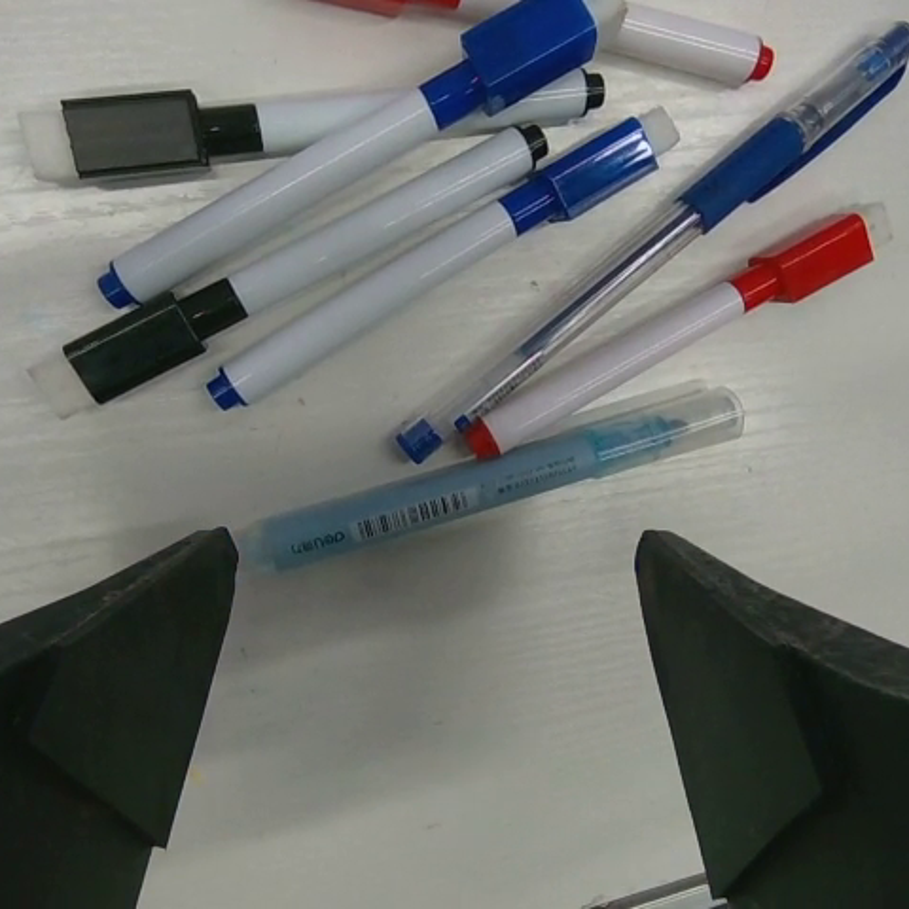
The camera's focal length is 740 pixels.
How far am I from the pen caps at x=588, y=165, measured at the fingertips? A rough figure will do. about 0.08 m
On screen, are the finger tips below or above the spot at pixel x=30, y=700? above
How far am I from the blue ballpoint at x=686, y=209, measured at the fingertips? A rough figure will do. about 0.09 m
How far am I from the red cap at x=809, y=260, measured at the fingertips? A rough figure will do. about 0.11 m
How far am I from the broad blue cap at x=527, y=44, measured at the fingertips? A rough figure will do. about 0.10 m
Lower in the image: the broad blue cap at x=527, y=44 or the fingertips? the fingertips
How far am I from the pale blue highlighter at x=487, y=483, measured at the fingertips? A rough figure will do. about 0.02 m
